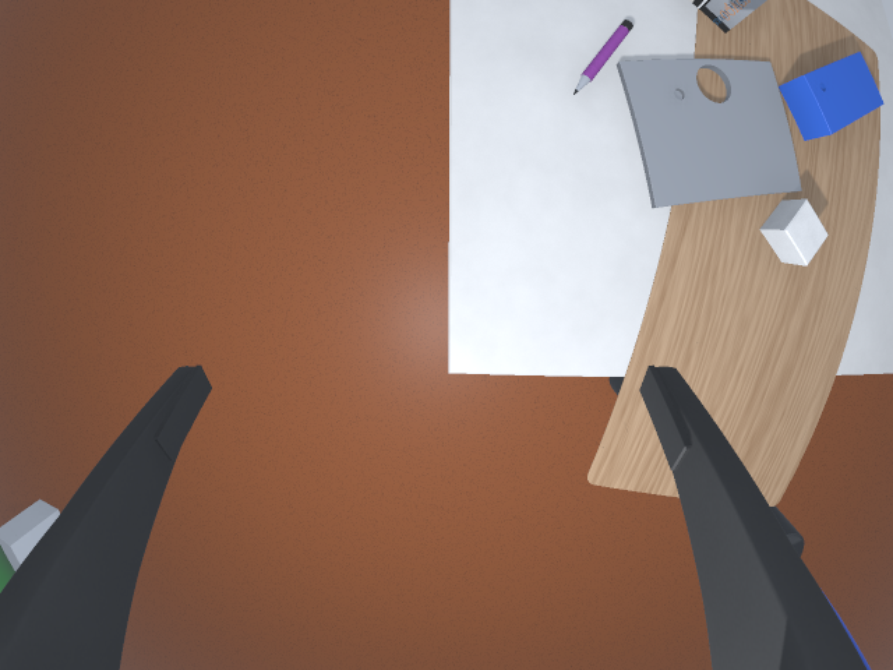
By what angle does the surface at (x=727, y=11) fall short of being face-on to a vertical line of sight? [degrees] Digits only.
90
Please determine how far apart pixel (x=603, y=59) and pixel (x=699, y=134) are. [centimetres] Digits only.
9.9
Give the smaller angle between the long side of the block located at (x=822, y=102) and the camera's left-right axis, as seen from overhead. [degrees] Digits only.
30
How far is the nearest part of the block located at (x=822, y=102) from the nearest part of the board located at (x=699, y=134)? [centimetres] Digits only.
0.8
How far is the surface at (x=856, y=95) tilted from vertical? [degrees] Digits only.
90
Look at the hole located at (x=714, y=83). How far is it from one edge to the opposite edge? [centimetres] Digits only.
3.6
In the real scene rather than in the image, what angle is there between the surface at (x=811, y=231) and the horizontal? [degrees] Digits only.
0
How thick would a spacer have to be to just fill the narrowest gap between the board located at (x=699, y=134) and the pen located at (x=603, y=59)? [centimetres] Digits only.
0.8
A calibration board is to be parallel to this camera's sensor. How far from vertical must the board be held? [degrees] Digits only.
76
